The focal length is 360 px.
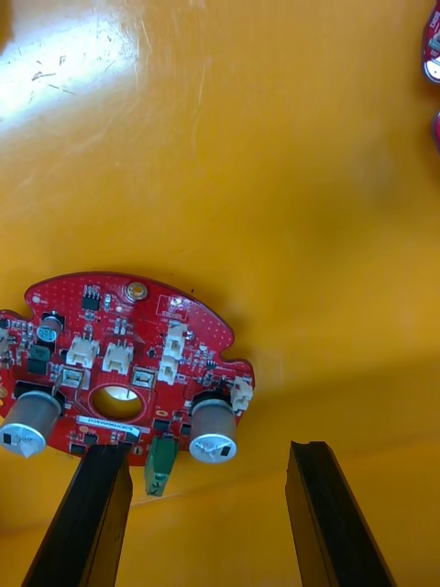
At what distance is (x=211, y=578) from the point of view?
0.13 meters

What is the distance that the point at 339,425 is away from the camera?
5.81 inches

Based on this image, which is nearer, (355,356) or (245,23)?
(245,23)

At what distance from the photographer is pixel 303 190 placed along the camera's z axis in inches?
4.45

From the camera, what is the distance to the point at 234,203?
0.11m

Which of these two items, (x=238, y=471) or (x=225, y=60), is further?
(x=238, y=471)

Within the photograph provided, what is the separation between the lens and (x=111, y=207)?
4.44 inches

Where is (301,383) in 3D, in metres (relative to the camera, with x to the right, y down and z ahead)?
(0.035, 0.038, 0.140)

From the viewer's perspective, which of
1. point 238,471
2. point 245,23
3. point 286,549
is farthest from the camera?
point 238,471

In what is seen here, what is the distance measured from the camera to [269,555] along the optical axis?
0.424ft

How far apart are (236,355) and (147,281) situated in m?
0.05

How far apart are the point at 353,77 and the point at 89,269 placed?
3.91 inches

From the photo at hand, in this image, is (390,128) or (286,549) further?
(286,549)

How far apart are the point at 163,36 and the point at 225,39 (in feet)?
0.06

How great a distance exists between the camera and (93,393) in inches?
5.10

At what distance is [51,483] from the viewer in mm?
155

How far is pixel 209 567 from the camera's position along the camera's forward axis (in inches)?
5.17

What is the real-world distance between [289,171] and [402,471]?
0.13 m

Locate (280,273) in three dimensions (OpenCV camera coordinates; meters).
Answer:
(0.024, -0.004, 0.123)

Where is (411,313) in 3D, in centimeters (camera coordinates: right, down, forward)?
(7.3, 1.0, 13.0)

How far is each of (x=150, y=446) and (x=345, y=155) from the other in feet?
0.41

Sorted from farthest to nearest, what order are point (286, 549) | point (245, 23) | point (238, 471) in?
point (238, 471), point (286, 549), point (245, 23)
